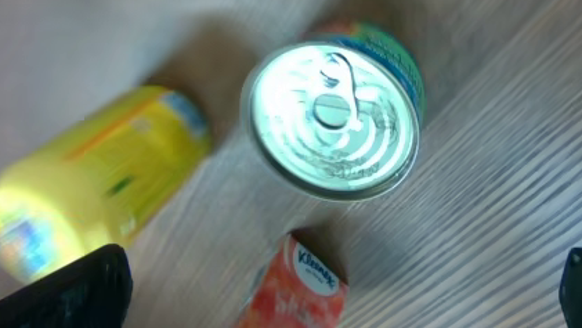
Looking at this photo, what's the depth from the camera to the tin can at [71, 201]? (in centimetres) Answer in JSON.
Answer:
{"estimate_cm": 16.9}
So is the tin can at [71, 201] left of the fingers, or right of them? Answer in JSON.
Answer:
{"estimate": "left"}
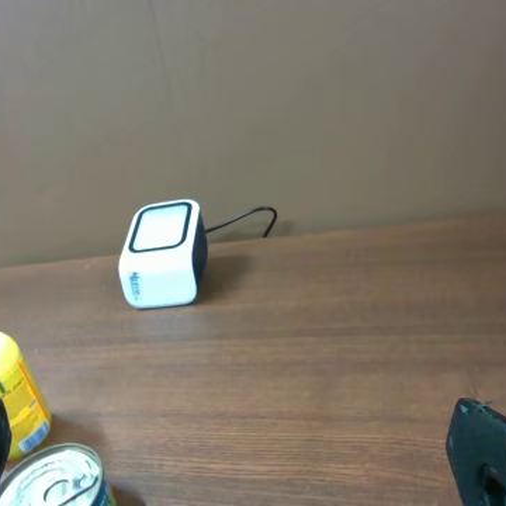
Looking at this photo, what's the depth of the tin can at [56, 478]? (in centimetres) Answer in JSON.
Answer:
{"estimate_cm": 29.4}
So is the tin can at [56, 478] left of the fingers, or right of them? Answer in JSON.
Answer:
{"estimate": "left"}
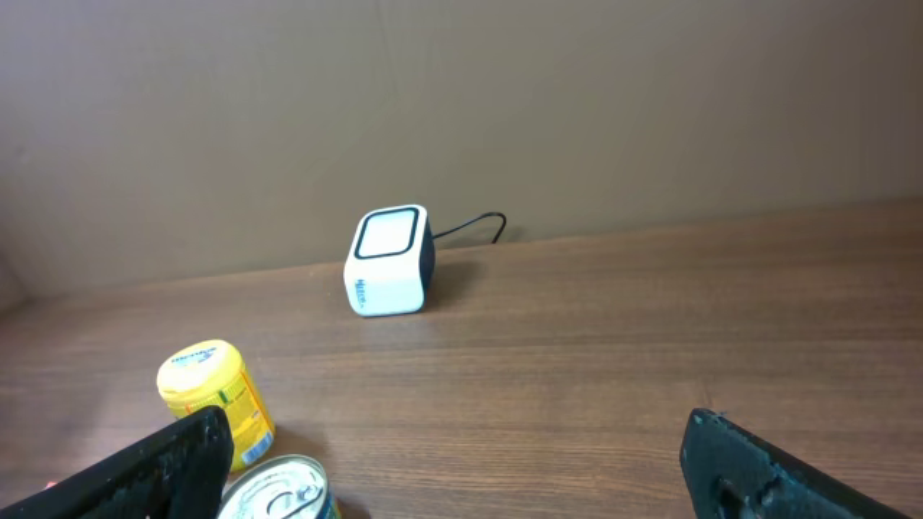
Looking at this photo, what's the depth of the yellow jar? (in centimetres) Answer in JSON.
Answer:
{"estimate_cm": 33.1}
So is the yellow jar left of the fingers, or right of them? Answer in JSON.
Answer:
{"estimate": "left"}
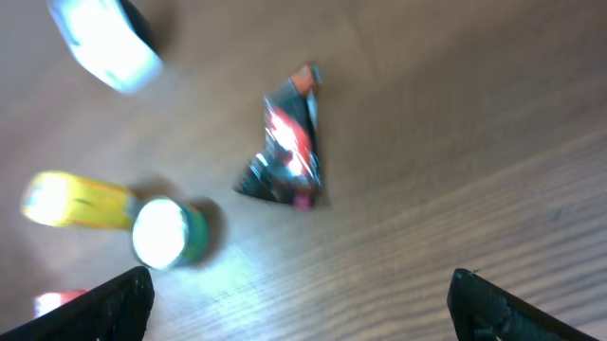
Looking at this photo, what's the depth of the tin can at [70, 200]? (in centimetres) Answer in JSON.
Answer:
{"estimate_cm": 31.7}
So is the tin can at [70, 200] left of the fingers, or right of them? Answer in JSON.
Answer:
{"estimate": "left"}
